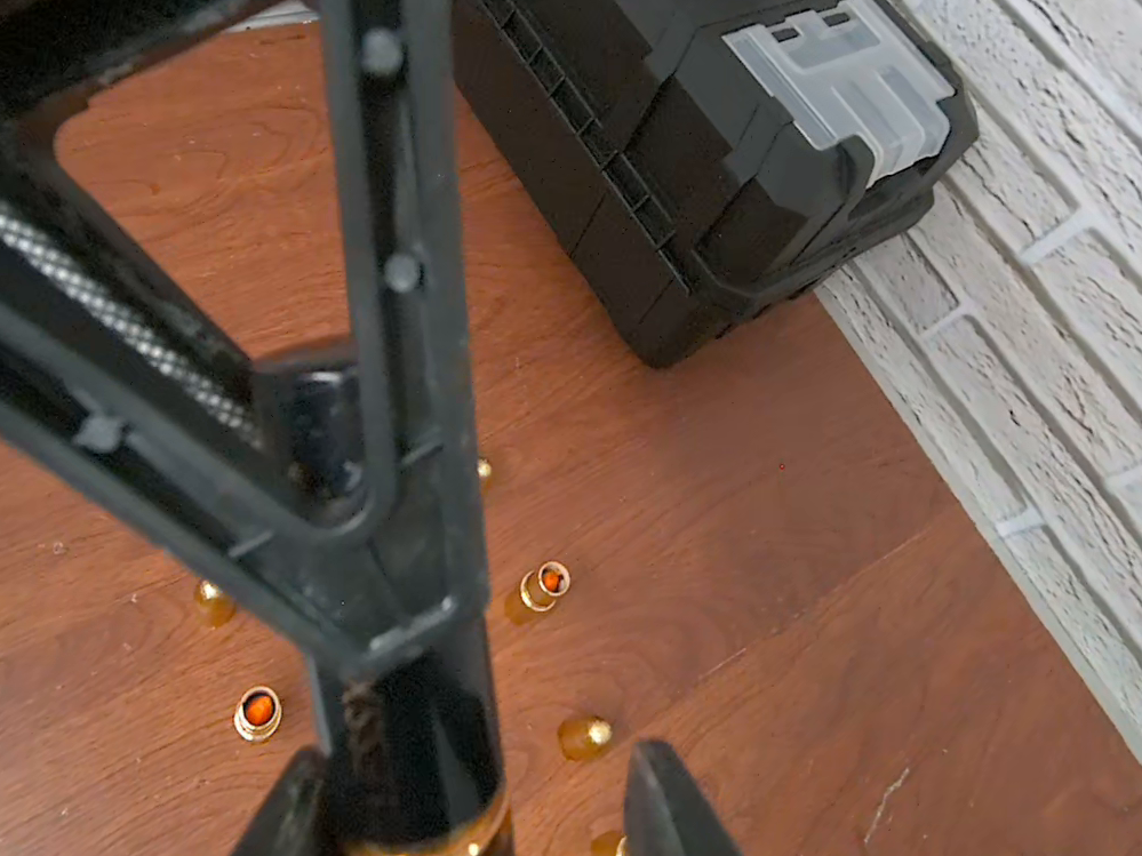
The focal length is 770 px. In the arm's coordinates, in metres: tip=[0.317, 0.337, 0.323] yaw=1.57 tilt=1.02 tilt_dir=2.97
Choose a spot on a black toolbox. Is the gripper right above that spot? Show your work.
Black toolbox: at (724, 112)
Going straight down, the gripper lands at: (496, 794)
Error right in the picture ~ 0.160 m
Error up in the picture ~ 0.300 m
Picture right, in the arm's axes = (cos(yaw), sin(yaw)) = (cos(1.57), sin(1.57)) = (0.001, 1.000)
Picture up, in the arm's axes = (-sin(yaw), cos(yaw)) = (-1.000, 0.001)
Move = error right * picture right + error up * picture up = 0.160 * (0.001, 1.000) + 0.300 * (-1.000, 0.001) = (-0.300, 0.160) m
New position = tip + move = (0.317, 0.337) + (-0.300, 0.160) = (0.017, 0.497) m
Length of the move = sqrt((-0.300)**2 + 0.160**2) = 0.340 m
Lined up (within 0.02 m)? 0.340 >= 0.02, so no
